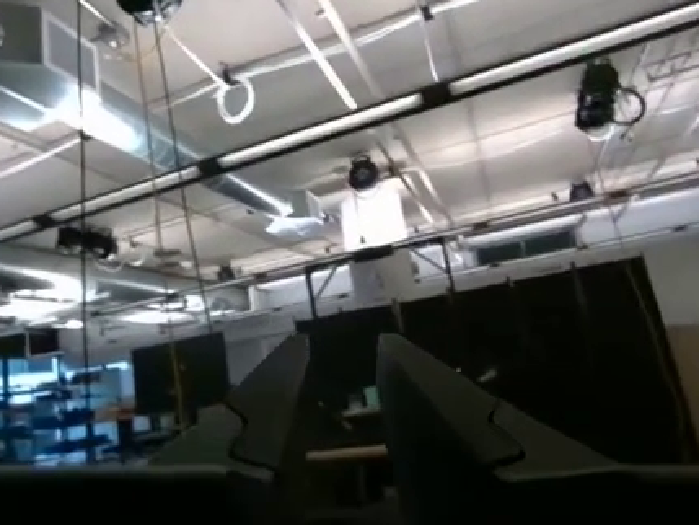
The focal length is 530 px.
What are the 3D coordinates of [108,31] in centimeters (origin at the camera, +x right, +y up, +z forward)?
(-131.3, 125.8, 274.5)

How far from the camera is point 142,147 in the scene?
3259 millimetres

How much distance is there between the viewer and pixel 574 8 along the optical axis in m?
3.178

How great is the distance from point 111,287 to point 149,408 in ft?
8.241

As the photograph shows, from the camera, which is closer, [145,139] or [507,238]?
[145,139]

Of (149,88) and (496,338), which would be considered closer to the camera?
(149,88)

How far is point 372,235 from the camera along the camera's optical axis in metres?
4.768

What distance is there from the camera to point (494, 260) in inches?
208.58

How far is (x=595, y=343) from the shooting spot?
384.7 centimetres

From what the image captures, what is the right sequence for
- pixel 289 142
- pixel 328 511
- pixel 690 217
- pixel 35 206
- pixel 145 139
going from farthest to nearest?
pixel 690 217 > pixel 35 206 > pixel 145 139 > pixel 289 142 > pixel 328 511

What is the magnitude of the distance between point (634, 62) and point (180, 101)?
316.9 centimetres

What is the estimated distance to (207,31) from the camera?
2871 millimetres

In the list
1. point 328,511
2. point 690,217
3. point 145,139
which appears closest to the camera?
point 328,511

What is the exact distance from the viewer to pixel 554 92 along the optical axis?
3990mm

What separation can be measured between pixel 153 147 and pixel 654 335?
143.74 inches

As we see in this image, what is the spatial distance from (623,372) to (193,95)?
3.444m

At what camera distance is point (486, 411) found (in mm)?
74

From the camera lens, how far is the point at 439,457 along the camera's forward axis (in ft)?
0.261

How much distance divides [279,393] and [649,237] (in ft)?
18.219

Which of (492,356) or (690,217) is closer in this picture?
(492,356)

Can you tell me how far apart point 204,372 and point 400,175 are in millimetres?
2609

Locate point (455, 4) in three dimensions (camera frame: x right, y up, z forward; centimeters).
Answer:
(57.2, 141.1, 292.8)

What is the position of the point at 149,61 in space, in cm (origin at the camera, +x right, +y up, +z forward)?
(-118.3, 118.8, 299.9)
